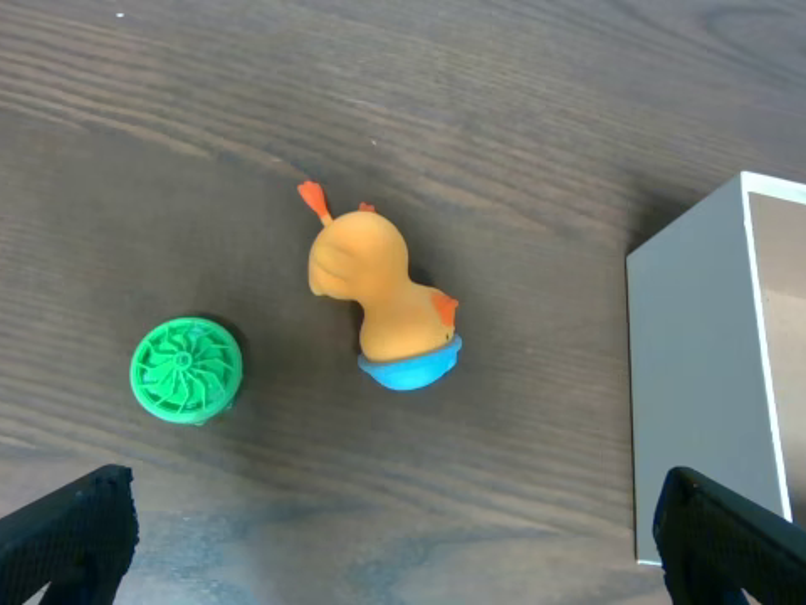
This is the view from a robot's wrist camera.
If x runs from the photo's left edge rightward, is the green round toy at x=188, y=358's x minus the orange duck toy at x=408, y=338's x negative?
Yes.

To stop the orange duck toy at x=408, y=338 from being pushed sideways into the green round toy at x=188, y=358, which side of the orange duck toy at x=408, y=338 should a stopper go on, right or left, as the camera sees it?
Left.

